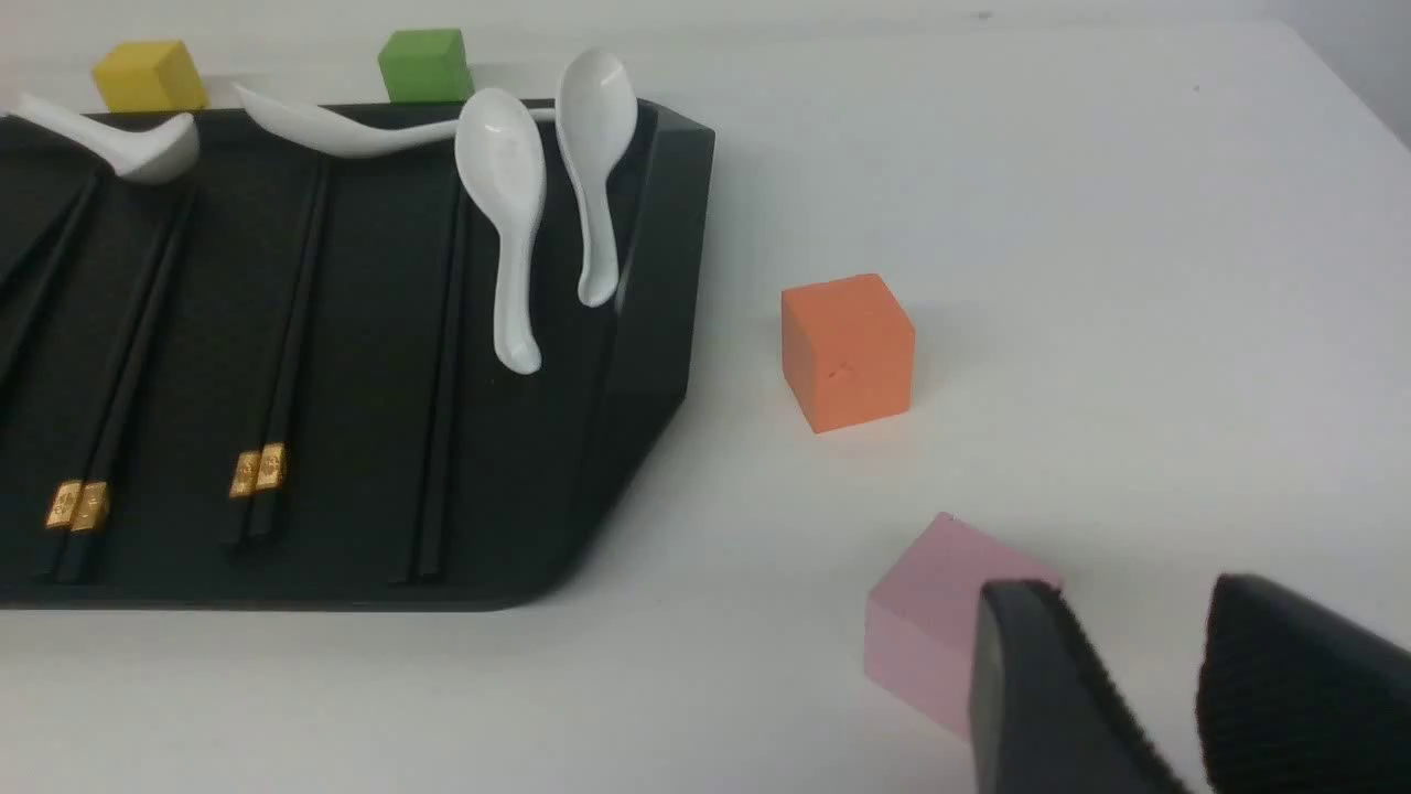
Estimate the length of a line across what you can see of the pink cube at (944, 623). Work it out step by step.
Real size ≈ 4.8 cm
Opposite edges: (898, 698), (996, 539)
Size in pixels = √((996 − 898)² + (698 − 539)²) = 187 px
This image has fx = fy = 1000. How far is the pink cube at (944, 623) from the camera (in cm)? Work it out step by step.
Depth = focal length × real size ÷ size in pixels = 1000 × 4.8 ÷ 187 = 25.7 cm
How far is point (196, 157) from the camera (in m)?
0.474
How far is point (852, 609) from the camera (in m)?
0.282
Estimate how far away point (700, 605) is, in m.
0.289
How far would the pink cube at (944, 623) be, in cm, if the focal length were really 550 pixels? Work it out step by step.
Depth = focal length × real size ÷ size in pixels = 550 × 4.8 ÷ 187 = 14.1 cm
